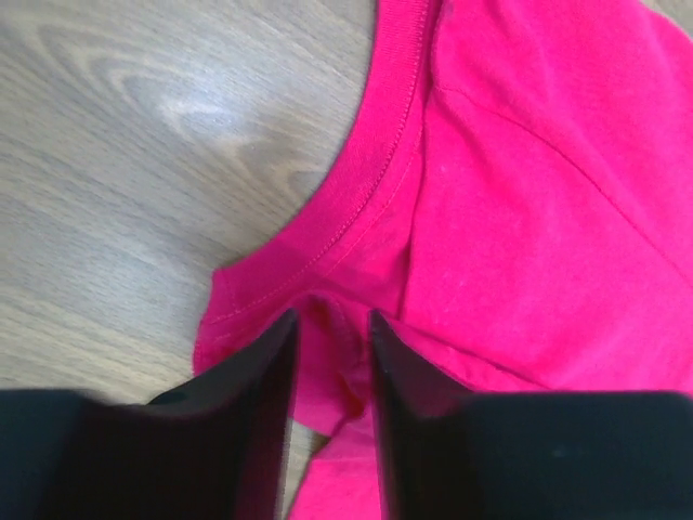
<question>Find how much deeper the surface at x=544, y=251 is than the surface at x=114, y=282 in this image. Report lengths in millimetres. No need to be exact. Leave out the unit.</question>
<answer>25</answer>
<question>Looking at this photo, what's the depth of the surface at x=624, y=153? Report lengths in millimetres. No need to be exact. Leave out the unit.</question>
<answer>187</answer>
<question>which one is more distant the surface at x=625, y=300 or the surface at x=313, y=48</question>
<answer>surface at x=625, y=300</answer>
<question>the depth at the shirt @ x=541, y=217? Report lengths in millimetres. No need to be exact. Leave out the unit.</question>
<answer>184</answer>
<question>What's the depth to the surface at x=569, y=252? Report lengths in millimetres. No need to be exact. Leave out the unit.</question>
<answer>196</answer>
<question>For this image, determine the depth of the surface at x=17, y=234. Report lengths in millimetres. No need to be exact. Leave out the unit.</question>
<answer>154</answer>
